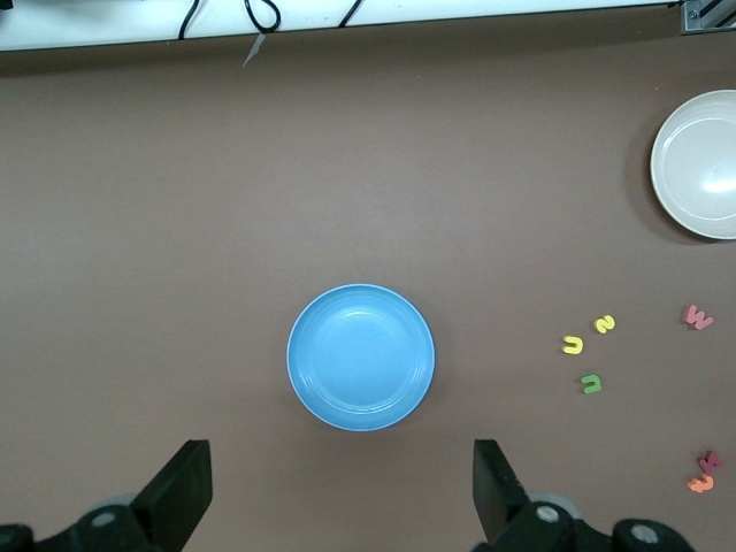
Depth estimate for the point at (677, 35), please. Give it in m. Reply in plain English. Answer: The camera is separated from the point at (677, 35) by 0.604 meters.
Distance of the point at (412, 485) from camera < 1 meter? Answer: Yes.
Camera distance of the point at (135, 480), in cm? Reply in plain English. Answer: Along the camera's viewing axis, the point at (135, 480) is 62.5 centimeters out.
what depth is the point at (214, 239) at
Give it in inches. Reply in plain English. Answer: The point at (214, 239) appears at a camera distance of 24.5 inches.
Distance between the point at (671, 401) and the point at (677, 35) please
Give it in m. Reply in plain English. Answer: The real-world distance between the point at (671, 401) and the point at (677, 35) is approximately 0.502 meters.
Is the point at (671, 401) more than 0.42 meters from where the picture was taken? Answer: Yes.
